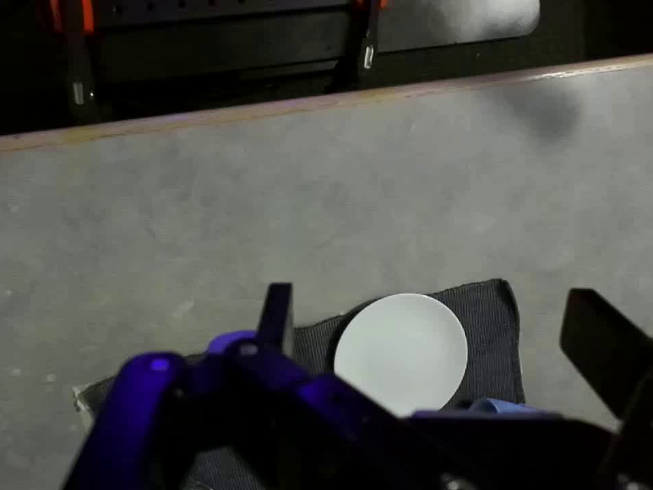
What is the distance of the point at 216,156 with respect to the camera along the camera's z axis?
44.6 cm

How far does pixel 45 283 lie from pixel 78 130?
5.31 inches

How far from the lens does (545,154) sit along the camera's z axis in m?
0.505

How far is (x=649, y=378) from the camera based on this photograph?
0.096 metres

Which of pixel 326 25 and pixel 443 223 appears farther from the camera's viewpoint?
pixel 443 223

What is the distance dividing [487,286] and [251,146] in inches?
10.86

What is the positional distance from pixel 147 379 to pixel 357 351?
0.407 meters

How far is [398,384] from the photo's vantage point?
0.510 m

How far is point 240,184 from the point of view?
454mm

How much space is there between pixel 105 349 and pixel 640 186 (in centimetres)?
56.8

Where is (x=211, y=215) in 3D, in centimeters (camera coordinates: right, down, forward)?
(-10.3, -2.7, 45.4)

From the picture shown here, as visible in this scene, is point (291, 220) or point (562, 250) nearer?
point (291, 220)

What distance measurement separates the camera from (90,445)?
0.280ft

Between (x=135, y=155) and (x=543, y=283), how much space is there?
42.4 centimetres

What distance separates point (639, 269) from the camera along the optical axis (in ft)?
1.808

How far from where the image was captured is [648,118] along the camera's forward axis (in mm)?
521

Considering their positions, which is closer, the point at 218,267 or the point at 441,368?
the point at 218,267

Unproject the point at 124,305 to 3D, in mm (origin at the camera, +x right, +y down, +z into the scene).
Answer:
(-181, 54, 454)

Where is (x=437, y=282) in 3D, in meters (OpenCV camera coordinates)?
(0.114, 0.039, 0.507)

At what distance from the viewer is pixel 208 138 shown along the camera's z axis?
44.2cm

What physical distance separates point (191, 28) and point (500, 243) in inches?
14.14
